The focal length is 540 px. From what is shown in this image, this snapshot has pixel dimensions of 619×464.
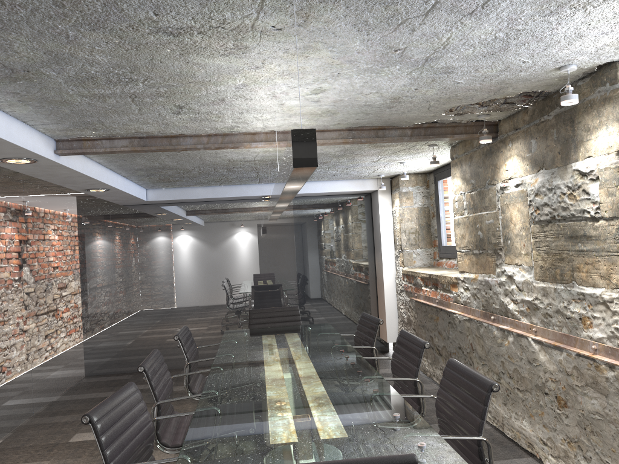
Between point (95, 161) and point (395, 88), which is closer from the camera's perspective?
point (395, 88)

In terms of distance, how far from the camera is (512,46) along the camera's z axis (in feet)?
7.05

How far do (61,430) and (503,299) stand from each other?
3.63 metres

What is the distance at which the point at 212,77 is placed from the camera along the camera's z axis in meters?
2.31

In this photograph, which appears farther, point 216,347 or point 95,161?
point 216,347

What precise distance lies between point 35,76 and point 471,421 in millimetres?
2221

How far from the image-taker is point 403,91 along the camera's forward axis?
8.89 feet

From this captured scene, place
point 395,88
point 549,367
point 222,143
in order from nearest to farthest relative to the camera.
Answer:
point 395,88, point 549,367, point 222,143

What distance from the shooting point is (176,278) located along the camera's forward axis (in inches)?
257

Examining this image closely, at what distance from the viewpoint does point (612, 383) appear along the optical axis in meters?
2.54

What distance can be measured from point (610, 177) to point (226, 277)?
4.84 metres

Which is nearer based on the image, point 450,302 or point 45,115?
point 45,115

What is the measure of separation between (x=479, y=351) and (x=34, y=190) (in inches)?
170

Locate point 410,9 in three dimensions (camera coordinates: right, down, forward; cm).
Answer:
(33, -72, 174)

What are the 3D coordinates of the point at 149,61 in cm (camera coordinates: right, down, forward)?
(-62, -66, 208)

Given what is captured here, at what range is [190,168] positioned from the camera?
481cm

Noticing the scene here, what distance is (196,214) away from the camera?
21.5 feet

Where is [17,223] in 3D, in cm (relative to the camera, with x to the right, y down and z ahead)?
(-261, -7, 480)

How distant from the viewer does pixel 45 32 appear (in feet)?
5.78

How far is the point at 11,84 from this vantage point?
7.40ft

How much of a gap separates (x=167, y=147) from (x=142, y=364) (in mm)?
1358

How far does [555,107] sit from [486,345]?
1.79 metres

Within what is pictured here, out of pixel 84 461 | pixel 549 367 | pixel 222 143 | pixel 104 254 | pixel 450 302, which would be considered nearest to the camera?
pixel 549 367
